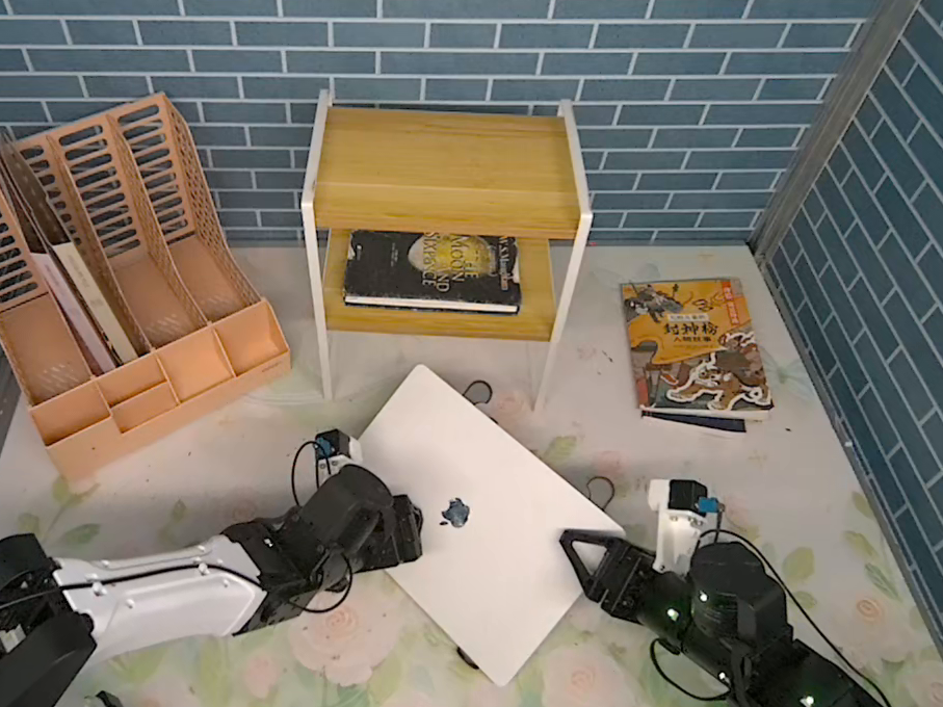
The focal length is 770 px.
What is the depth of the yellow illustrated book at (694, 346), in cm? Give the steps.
Edge pixels: (631, 352), (756, 339)
Actual span ≈ 17.2 cm
Span in the image = √((756 - 631)² + (352 - 339)²) = 126 px
Depth = focal length · actual span / span in the image = 770 · 17.2 / 126 = 105.1 cm
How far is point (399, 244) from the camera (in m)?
0.987
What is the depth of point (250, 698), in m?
0.809
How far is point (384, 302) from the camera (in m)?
0.936
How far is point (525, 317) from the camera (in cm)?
92.1
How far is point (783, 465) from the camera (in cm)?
99.6
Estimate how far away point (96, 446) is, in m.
0.935
